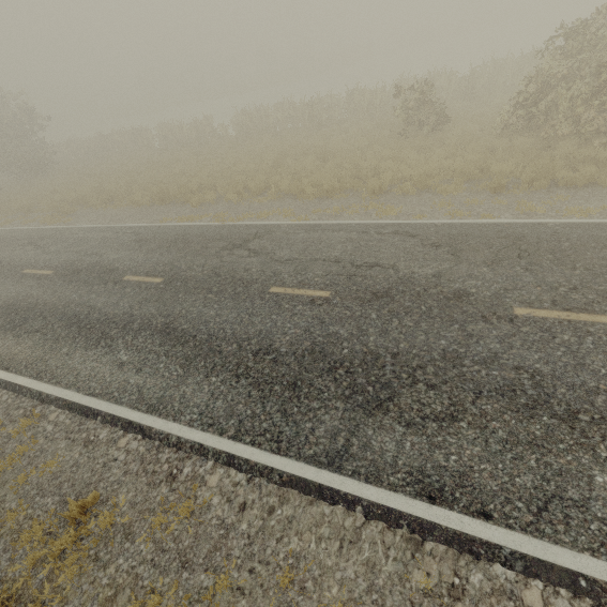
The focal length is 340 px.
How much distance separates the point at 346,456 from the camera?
4.62 metres

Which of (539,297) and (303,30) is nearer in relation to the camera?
(539,297)

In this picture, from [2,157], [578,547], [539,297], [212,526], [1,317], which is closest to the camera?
[578,547]

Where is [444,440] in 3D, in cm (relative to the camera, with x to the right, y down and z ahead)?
(187, 181, 444)

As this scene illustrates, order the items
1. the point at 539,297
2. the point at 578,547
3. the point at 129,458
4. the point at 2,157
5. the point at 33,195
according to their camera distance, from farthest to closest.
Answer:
the point at 2,157, the point at 33,195, the point at 539,297, the point at 129,458, the point at 578,547

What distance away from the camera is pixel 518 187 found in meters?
9.95

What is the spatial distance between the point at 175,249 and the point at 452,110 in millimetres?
16325

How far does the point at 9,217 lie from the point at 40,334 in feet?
54.2

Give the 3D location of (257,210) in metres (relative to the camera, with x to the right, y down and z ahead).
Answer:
(-1.71, -3.50, 13.02)

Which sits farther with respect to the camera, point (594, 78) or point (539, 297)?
point (594, 78)

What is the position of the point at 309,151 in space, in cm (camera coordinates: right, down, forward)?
(35, -754, 1712)

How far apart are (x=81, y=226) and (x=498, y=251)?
1642 cm

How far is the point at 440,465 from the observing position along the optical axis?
423 cm

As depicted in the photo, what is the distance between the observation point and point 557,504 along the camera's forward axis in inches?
143

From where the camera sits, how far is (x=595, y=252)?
664 cm

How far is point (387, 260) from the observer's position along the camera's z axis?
7.97m

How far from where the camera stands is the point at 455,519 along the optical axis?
3777 mm

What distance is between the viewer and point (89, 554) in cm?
458

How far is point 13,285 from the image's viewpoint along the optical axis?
38.1 feet

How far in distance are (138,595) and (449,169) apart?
13.7 m

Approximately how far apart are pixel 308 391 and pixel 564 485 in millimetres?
3449

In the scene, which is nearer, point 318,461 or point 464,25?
point 318,461
